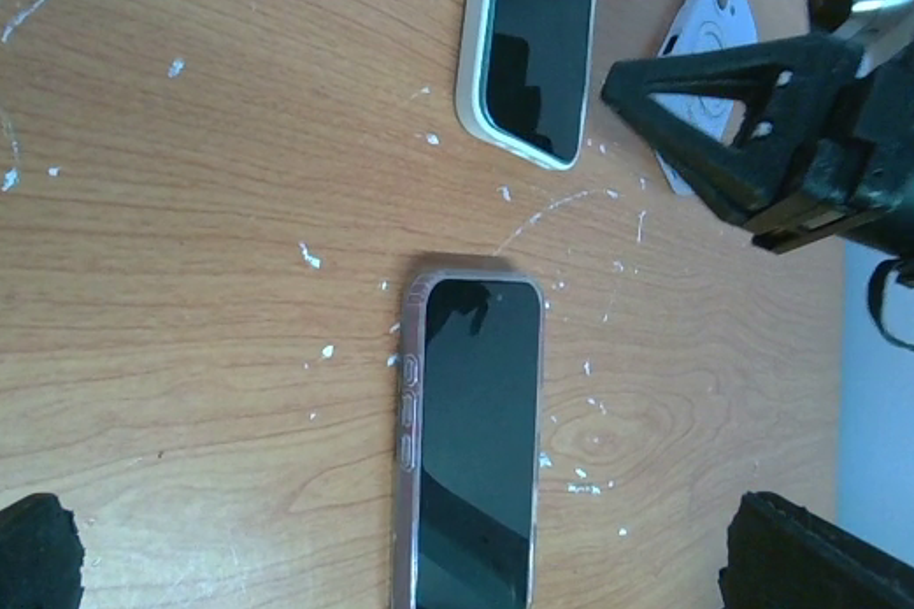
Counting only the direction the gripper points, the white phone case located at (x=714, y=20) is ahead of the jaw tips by 369mm.
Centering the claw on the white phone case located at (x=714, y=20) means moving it 189mm to the right and 45mm up.
